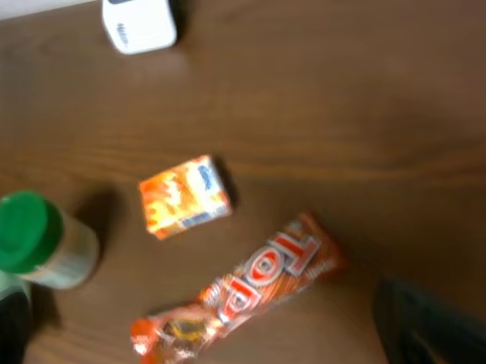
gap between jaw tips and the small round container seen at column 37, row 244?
approximately 19.5 cm
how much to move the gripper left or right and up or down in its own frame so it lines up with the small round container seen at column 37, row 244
11.7 cm left, 7.3 cm down
